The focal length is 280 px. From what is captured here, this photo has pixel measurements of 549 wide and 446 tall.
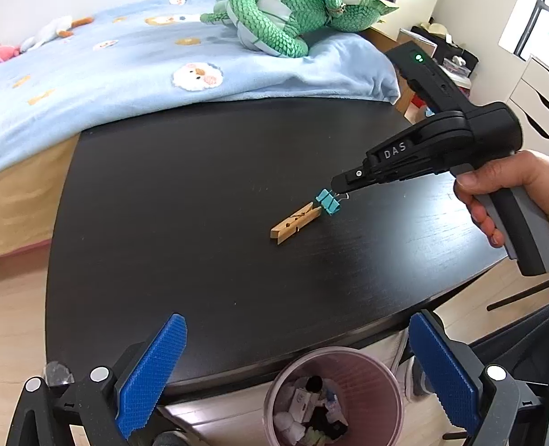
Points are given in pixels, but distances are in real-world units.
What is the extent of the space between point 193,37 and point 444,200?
2.374 ft

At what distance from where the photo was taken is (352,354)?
373mm

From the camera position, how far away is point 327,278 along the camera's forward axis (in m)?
0.250

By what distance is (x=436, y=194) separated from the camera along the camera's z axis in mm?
348

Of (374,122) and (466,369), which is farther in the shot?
(374,122)

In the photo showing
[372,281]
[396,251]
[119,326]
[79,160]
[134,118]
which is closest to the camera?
[119,326]

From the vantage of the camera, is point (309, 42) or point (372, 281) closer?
point (372, 281)

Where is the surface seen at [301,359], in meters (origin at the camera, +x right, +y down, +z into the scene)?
(0.035, 0.191, 0.354)

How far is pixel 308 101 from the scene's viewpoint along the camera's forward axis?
457 millimetres

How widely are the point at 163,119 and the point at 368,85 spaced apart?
38.8cm

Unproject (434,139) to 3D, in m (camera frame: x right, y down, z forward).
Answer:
(0.102, -0.056, 0.152)

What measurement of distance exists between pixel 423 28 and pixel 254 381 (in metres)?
1.934

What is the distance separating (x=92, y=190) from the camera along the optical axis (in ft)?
0.928

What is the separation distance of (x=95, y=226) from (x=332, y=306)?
25.6cm

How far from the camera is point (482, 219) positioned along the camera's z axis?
163 millimetres

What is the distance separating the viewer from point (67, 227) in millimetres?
248

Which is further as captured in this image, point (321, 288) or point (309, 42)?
point (309, 42)

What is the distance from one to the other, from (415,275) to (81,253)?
1.149 feet

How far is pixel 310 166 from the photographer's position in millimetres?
344

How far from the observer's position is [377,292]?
245 millimetres

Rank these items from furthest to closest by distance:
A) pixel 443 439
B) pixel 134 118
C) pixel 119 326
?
1. pixel 443 439
2. pixel 134 118
3. pixel 119 326

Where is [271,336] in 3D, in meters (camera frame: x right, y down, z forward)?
(-0.004, 0.091, 0.212)

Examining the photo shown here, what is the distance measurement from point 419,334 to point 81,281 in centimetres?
27.5
